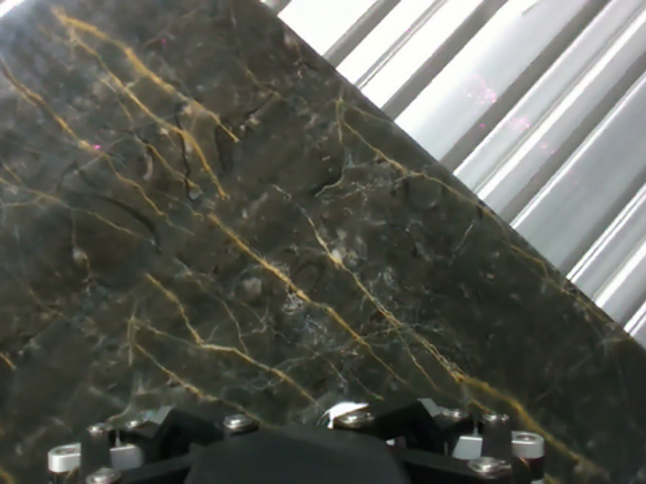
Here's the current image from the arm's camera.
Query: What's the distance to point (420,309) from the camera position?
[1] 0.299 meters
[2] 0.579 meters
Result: 1
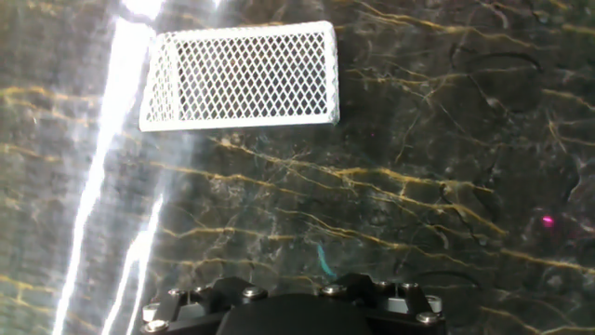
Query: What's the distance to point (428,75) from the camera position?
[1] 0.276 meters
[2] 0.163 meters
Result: 1
